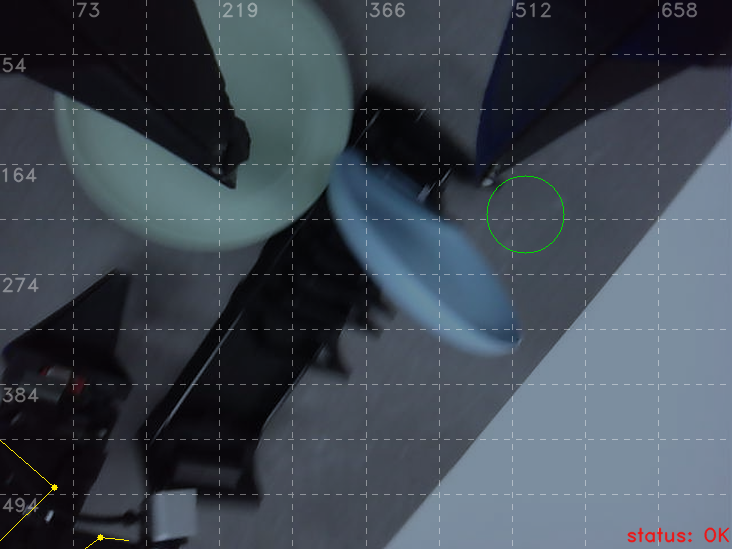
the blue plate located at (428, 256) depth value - 46.6 centimeters.
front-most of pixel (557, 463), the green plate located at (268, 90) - The green plate located at (268, 90).
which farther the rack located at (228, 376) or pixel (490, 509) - Pixel (490, 509).
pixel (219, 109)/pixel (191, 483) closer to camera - Pixel (219, 109).
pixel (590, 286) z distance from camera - 74.4 centimeters.
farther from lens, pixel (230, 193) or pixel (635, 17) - Pixel (230, 193).
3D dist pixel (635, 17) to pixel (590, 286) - 74.0 centimeters.
